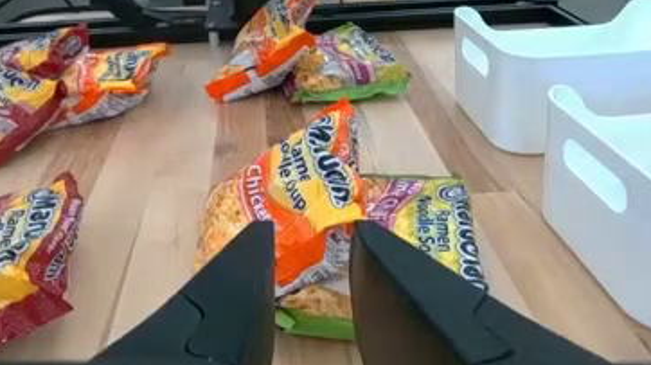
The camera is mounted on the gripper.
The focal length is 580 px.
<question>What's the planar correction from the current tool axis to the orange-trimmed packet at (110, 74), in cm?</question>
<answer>Left by 14.7 centimeters; down by 6.8 centimeters</answer>
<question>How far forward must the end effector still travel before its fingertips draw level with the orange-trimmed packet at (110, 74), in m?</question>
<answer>0.419 meters</answer>
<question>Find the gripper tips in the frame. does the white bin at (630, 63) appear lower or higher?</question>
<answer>Higher</answer>
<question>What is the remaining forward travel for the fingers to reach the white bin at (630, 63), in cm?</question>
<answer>31.2 centimeters</answer>
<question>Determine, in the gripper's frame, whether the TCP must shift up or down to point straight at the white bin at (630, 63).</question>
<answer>Down</answer>
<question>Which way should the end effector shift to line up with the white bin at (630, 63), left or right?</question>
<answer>Right</answer>
